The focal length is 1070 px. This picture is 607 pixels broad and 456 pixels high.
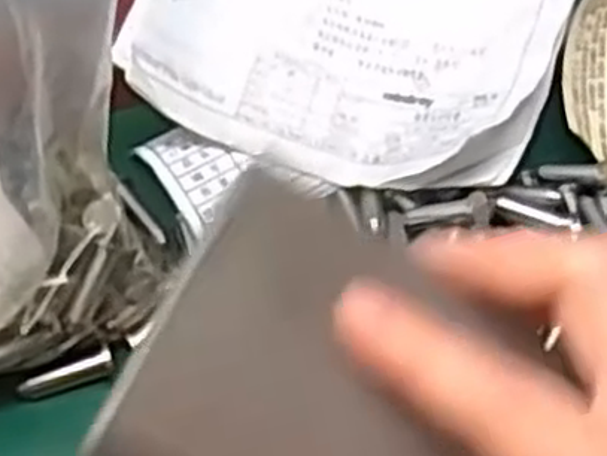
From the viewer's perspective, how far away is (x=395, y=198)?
0.371 m

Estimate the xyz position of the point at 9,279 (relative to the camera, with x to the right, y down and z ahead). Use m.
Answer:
(-0.081, 0.014, 0.308)

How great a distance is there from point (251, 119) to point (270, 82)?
0.016 meters

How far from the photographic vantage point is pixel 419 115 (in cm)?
37.4

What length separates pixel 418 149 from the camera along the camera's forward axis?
0.365 metres

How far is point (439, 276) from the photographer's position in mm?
233

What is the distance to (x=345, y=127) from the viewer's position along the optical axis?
37.8 cm

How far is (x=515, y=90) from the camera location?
356 millimetres

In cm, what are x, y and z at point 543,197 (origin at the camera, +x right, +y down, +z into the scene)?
(8.1, -1.0, 35.7)

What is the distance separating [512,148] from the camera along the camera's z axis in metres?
0.358

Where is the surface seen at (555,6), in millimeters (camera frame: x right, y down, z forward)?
(88, -78, 369)

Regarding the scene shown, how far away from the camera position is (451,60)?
0.379 metres

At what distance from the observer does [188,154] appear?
372 mm
